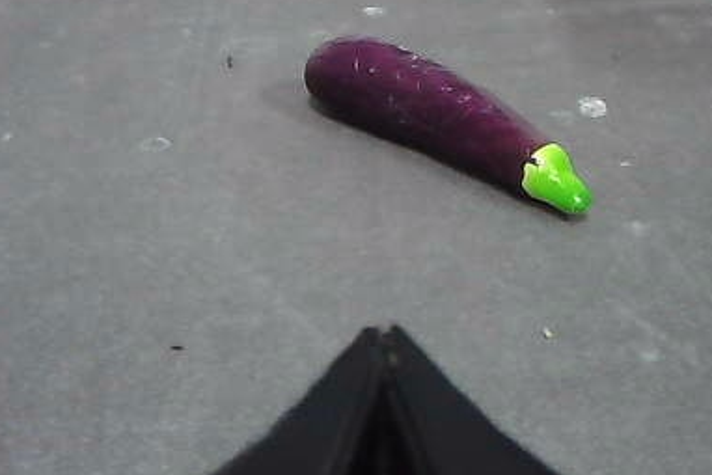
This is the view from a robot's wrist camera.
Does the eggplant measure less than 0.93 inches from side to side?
No.
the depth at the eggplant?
Approx. 16 inches.
